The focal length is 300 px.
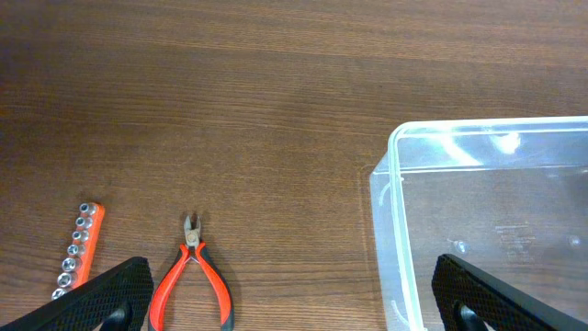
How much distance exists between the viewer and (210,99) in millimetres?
340

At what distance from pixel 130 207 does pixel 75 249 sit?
5.8cm

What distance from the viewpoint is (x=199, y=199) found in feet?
0.999

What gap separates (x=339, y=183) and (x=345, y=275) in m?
0.091

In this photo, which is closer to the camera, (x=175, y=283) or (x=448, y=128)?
(x=448, y=128)

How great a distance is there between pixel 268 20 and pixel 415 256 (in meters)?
0.325

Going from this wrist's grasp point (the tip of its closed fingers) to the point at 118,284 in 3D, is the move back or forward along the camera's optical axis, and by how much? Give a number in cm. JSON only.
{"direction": "back", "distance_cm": 1.8}

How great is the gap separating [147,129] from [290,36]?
0.667 ft

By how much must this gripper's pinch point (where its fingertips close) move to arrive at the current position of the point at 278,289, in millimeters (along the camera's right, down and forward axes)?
(-15, 81, 185)

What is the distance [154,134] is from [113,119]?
0.051m

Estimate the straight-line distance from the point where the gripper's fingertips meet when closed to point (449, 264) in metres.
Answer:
0.047

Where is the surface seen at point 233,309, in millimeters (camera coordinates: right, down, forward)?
(-57, 131, 273)

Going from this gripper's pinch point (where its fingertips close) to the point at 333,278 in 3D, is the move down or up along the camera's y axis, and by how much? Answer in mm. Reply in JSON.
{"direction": "down", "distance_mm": 73}

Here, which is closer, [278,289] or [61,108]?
[278,289]

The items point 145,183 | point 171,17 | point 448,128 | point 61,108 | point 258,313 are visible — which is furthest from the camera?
point 171,17

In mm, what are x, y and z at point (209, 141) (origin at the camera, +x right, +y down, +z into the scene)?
(-93, -28, 325)

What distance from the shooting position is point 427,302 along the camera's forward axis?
0.921 ft

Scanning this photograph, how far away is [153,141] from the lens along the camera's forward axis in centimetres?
32.3

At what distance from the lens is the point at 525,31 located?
0.386 meters

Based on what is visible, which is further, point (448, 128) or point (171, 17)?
point (171, 17)

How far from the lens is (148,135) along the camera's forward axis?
0.325 metres

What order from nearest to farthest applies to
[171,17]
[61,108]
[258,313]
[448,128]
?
1. [448,128]
2. [258,313]
3. [61,108]
4. [171,17]

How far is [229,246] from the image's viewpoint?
291 mm

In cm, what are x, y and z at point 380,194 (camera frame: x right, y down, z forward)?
(8.9, 2.9, 31.2)

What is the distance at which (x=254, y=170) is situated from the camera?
12.43 inches

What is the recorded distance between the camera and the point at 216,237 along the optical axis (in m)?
0.293

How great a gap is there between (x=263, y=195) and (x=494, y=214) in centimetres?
24.1
